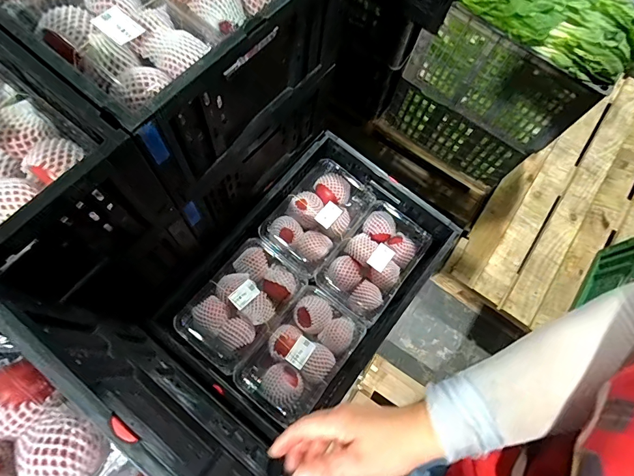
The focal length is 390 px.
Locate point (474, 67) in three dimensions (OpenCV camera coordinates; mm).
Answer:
(435, -470, 1076)

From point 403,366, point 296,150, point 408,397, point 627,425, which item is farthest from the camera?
point 403,366

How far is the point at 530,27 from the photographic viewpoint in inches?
36.69

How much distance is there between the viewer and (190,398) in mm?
664

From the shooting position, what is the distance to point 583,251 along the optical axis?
1404 mm

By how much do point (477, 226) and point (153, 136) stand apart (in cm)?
122.3

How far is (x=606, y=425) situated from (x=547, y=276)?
127.3cm

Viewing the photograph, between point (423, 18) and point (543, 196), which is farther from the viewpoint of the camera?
point (543, 196)

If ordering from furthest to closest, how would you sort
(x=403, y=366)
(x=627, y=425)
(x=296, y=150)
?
(x=403, y=366) > (x=296, y=150) > (x=627, y=425)

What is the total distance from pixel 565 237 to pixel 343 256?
96.5 centimetres

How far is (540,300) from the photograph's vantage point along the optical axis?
4.305 ft

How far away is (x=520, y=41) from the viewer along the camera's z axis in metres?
0.951

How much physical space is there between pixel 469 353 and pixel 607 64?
0.955m

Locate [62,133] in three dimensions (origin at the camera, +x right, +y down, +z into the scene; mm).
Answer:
(-310, -127, 477)

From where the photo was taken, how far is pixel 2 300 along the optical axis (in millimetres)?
350

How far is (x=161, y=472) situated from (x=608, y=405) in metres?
0.334

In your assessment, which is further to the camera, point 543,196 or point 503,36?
point 543,196

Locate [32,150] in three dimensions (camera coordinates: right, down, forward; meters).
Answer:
(-0.341, -0.104, 0.469)

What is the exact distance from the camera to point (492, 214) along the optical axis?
56.28 inches

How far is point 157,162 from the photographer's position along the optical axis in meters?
0.482

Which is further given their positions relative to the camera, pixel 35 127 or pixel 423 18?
pixel 423 18

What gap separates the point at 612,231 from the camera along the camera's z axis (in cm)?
145.3

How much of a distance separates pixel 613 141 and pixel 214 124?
172.1 centimetres
